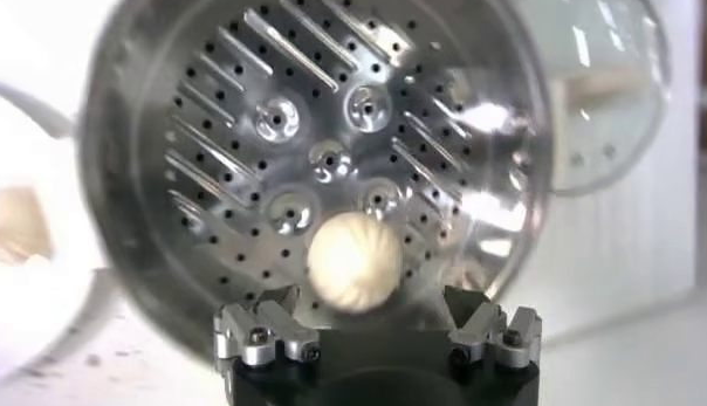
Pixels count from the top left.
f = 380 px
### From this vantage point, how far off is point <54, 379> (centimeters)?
45 centimeters.

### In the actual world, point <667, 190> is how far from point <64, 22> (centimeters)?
89 centimeters.

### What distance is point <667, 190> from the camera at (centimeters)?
64 centimeters.

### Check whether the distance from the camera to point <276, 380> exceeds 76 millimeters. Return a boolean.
True

